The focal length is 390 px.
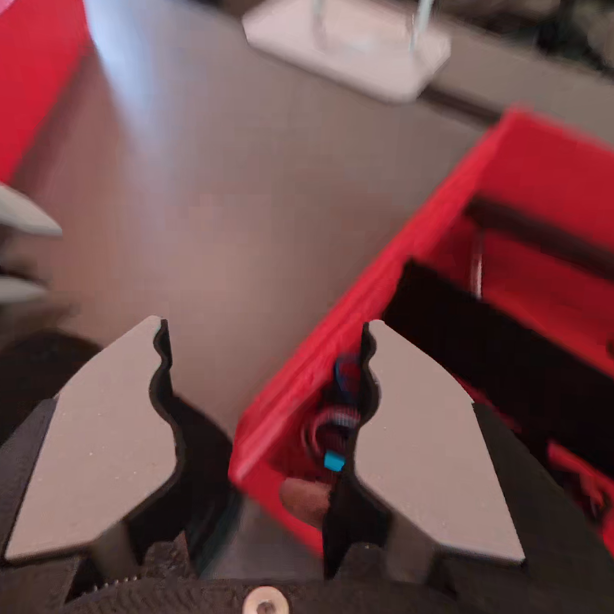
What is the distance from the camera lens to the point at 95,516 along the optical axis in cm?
5.8

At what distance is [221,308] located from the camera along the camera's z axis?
0.29m

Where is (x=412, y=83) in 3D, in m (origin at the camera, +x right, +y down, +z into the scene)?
(0.114, -0.250, 0.486)

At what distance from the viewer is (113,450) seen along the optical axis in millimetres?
70

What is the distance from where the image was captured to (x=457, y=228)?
33.9 cm

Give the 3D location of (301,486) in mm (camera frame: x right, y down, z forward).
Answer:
(-4, 76, 156)

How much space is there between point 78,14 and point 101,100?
0.10 metres

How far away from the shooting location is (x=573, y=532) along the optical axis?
0.216 ft

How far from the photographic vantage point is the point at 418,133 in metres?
0.44

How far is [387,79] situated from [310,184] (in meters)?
0.20

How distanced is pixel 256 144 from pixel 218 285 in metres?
0.17

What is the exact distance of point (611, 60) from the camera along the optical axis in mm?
2186

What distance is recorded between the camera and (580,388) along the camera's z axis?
22.0 centimetres

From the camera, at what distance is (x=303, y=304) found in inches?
11.89

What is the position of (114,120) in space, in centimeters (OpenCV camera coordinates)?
(-19.5, -18.4, 38.7)

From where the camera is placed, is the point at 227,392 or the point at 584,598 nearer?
the point at 584,598

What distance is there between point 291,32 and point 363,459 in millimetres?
570

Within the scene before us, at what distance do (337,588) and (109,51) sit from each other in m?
0.57

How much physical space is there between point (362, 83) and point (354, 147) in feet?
0.35
